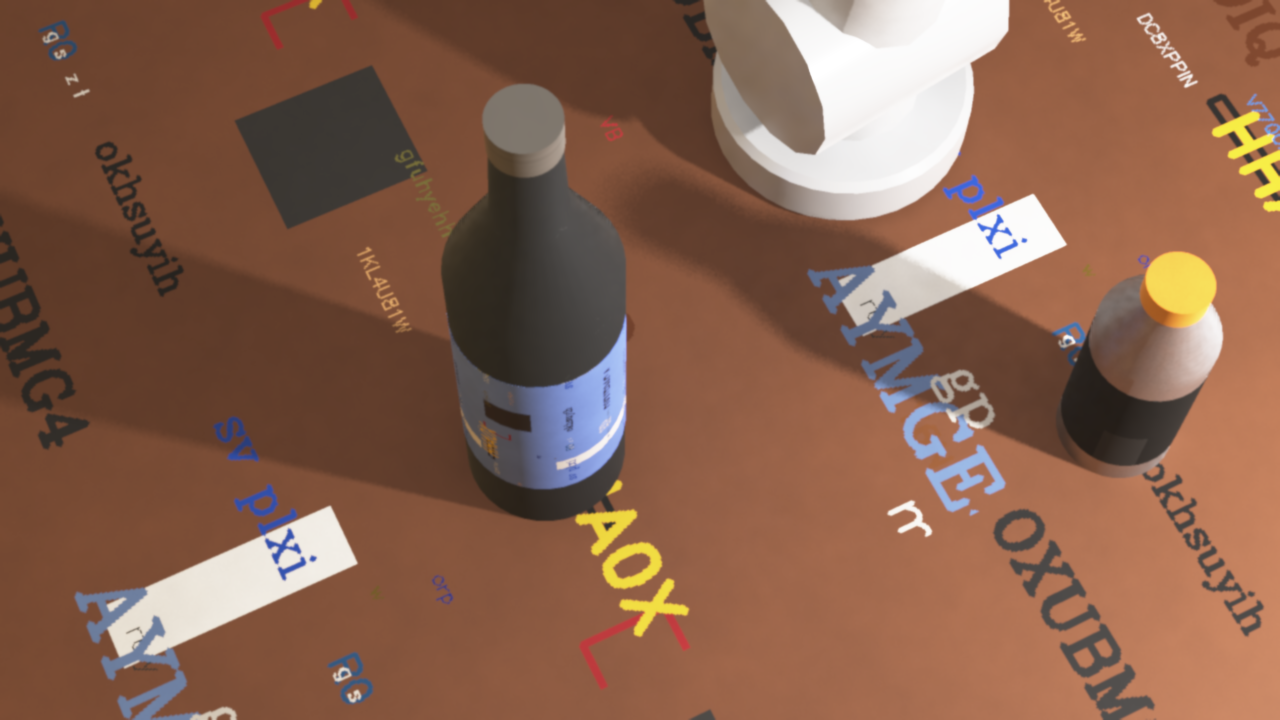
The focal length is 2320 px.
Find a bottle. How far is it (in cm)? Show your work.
Location: (1141, 367)
Edges: (1086, 335), (1198, 391)
Apparent span = √((1198 - 1086)² + (391 - 335)²) = 125 px
Physical span ≈ 5.5 cm
Distance = focal length × physical span / apparent span = 2320 × 5.5 / 125 = 102.1 cm
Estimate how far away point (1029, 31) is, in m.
1.225
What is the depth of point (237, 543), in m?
1.096
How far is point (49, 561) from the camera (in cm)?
109.1
